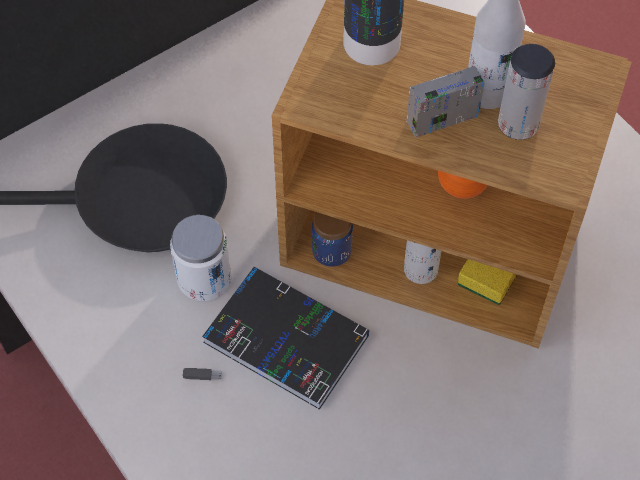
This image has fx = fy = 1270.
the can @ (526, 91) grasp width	5 cm
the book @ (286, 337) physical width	14 cm
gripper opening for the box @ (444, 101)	10 cm
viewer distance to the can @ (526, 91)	152 cm
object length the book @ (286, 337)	21 cm
